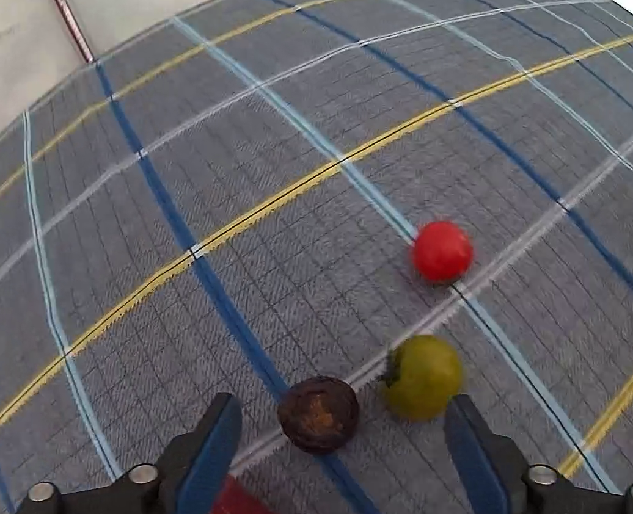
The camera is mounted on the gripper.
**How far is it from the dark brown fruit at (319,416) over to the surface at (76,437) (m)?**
~0.145 m

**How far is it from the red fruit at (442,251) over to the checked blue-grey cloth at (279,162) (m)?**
~0.120 m

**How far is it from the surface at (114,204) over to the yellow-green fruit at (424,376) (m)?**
~0.224 m

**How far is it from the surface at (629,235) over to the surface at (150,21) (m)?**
~0.838 m

